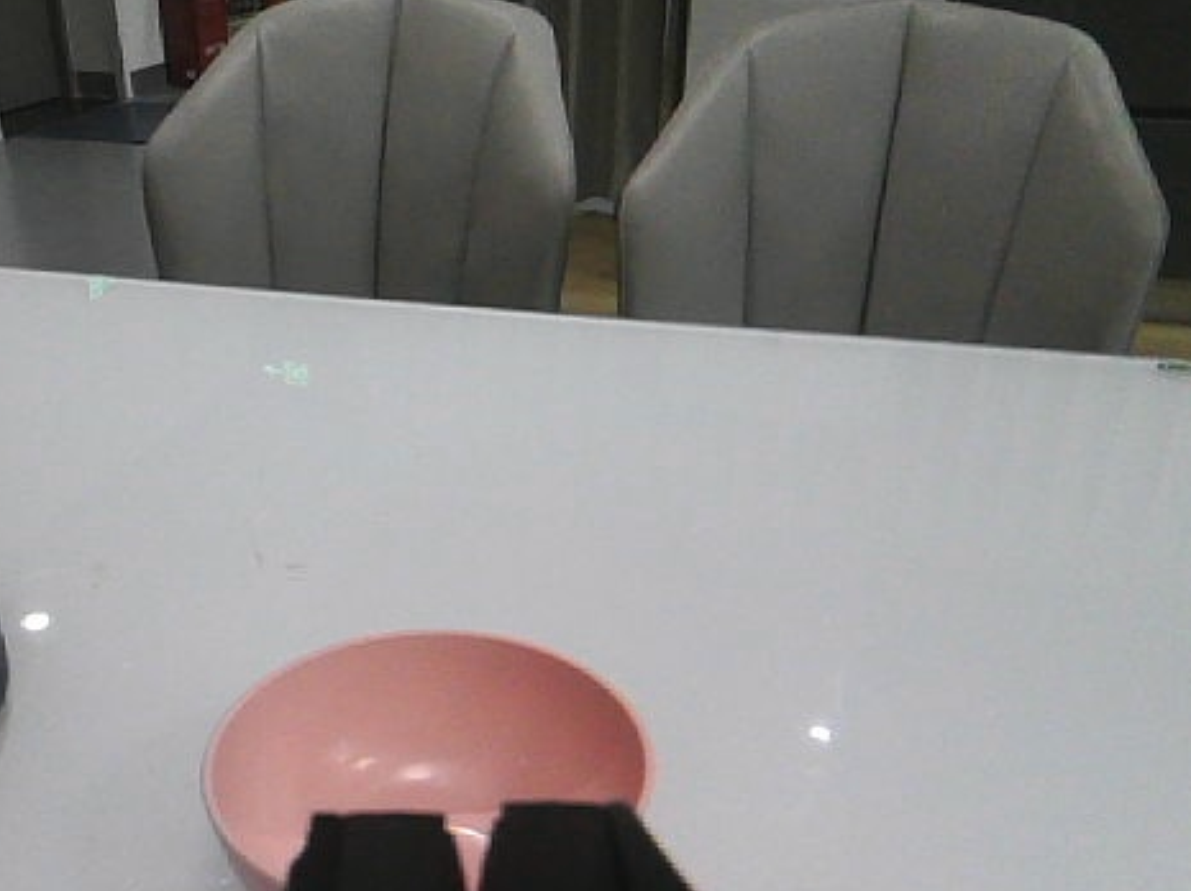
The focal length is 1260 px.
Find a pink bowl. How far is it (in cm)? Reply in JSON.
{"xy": [446, 723], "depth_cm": 43.6}
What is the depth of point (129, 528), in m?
0.635
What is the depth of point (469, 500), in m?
0.662
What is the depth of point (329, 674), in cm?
42.7
